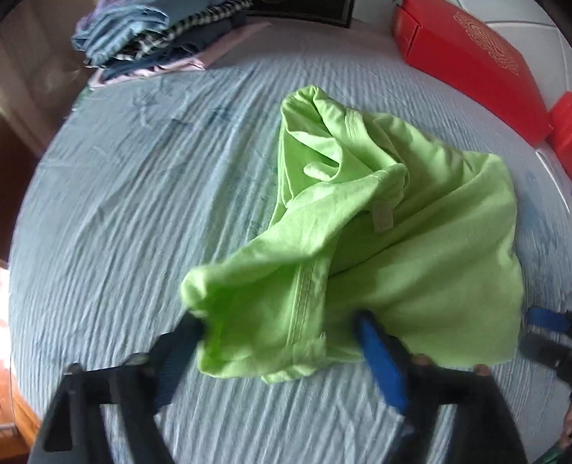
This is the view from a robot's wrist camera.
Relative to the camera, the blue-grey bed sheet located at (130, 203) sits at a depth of 18.1 cm.
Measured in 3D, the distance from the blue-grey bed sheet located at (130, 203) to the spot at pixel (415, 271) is 23.5 cm.
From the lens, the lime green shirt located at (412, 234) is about 16.1 cm away.
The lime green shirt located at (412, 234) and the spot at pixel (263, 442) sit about 18.8 cm from each other.
